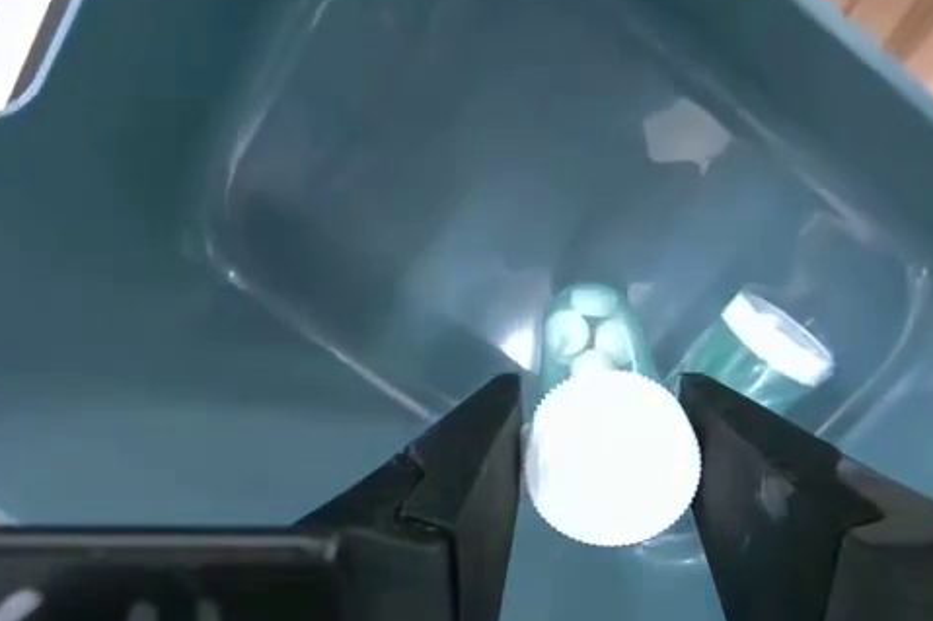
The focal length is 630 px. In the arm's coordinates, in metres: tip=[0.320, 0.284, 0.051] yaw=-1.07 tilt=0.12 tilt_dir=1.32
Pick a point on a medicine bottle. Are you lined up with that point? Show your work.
Medicine bottle: pixel (610, 454)
Spot straight below the gripper: (611, 404)
Offset right in the picture ≈ 0.000 m
Offset up in the picture ≈ 0.004 m
Picture right, in the arm's axes = (cos(yaw), sin(yaw)) = (cos(-1.07), sin(-1.07)) = (0.480, -0.877)
Picture up, in the arm's axes = (-sin(yaw), cos(yaw)) = (0.877, 0.480)
Move = offset right × picture right + offset up × picture up = 0.000 × (0.480, -0.877) + 0.004 × (0.877, 0.480) = (0.004, 0.002) m
New position = tip + move = (0.320, 0.284) + (0.004, 0.002) = (0.324, 0.286) m
Distance to move = √(0.004² + 0.002²) = 0.004 m
Lined up (within 0.02 m)? 0.004 < 0.02, so yes
